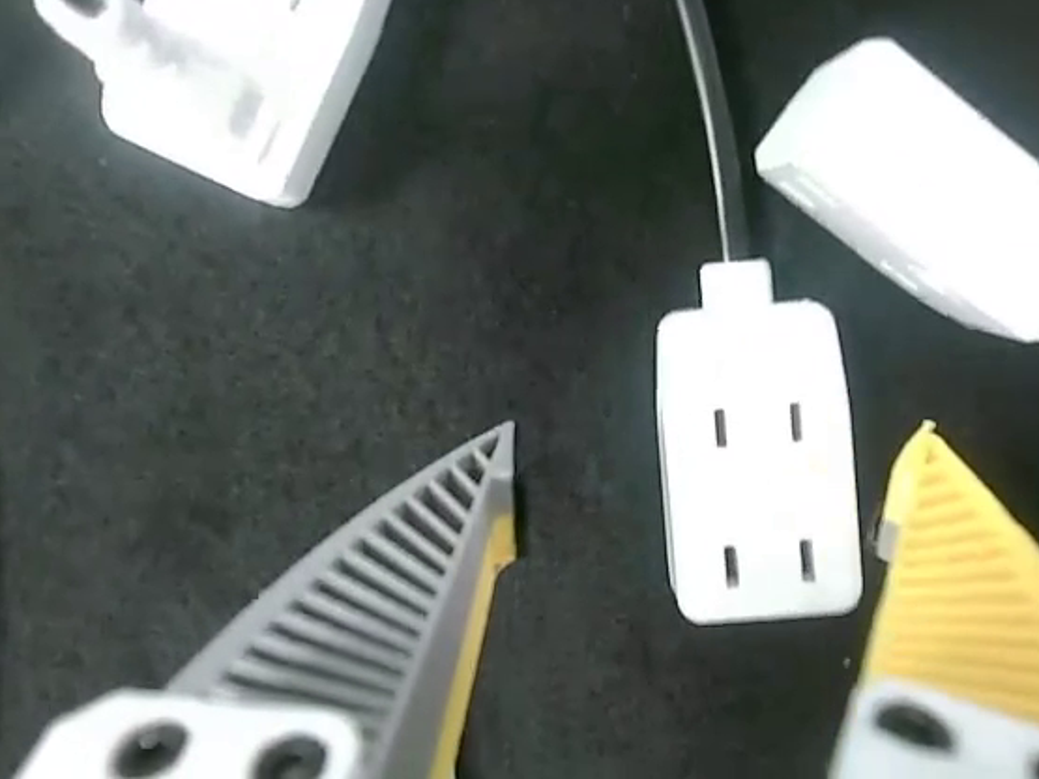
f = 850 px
The estimated width of the white rectangular outlet block at pixel (757, 480) is 0.027 m.
Lengthwise, the white rectangular outlet block at pixel (757, 480) comes in at around 0.053 m.
